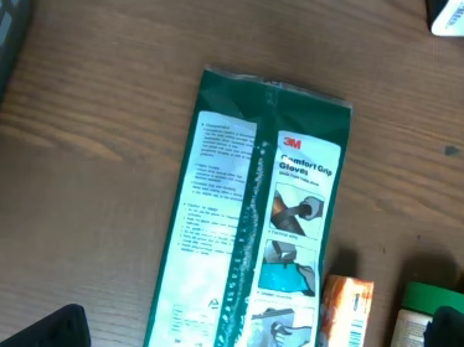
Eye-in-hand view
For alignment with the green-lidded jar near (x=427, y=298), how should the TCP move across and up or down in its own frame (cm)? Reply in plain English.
The in-plane displacement from the gripper axis to the green-lidded jar near (x=427, y=298) amounts to 14.9 centimeters right and 16.7 centimeters down.
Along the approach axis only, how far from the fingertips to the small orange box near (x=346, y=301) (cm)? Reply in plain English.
That'd be 17.7 centimeters.
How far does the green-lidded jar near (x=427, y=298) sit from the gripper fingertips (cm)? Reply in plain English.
29.9 centimeters from the fingertips.
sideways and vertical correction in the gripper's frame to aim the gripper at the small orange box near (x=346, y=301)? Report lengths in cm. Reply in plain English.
It's 7.4 centimeters right and 15.2 centimeters down in the gripper's frame.
